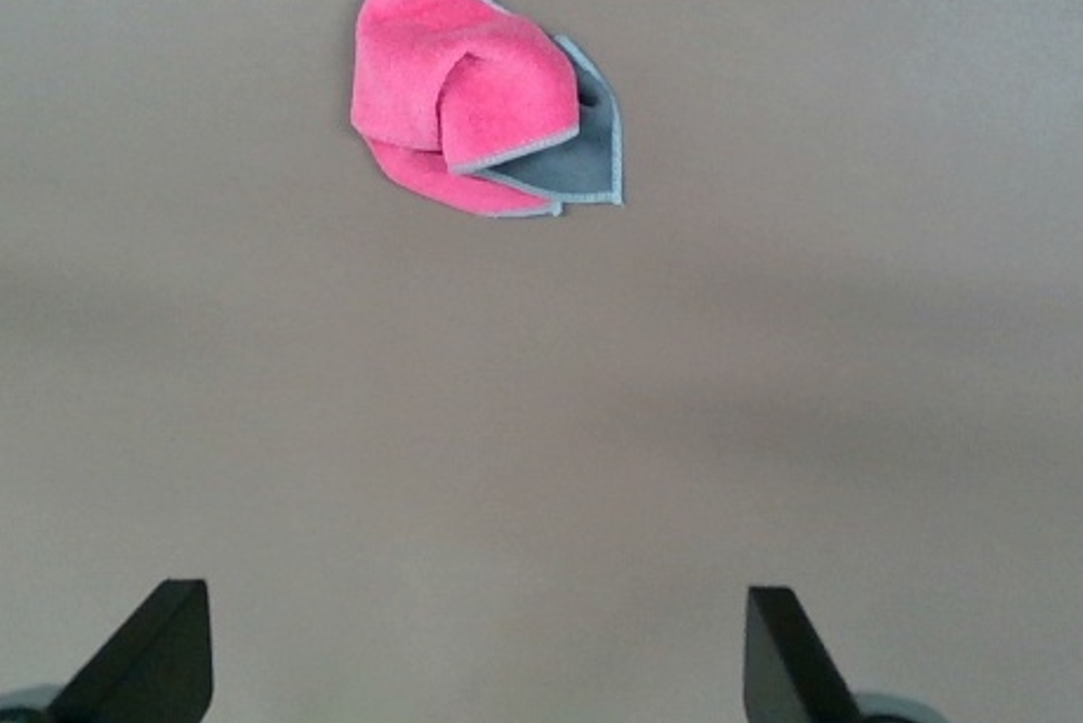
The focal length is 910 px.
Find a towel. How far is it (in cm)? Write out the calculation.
Location: (486, 114)
Edges: (356, 50), (621, 147)
Apparent span = √((621 − 356)² + (147 − 50)²) = 282 px
True span ≈ 17.2 cm
Distance from the camera = focal length × true span ÷ apparent span = 910 × 17.2 ÷ 282 = 55.5 cm
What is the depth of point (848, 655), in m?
0.676
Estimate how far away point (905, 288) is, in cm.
60.5
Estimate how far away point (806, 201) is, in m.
0.590
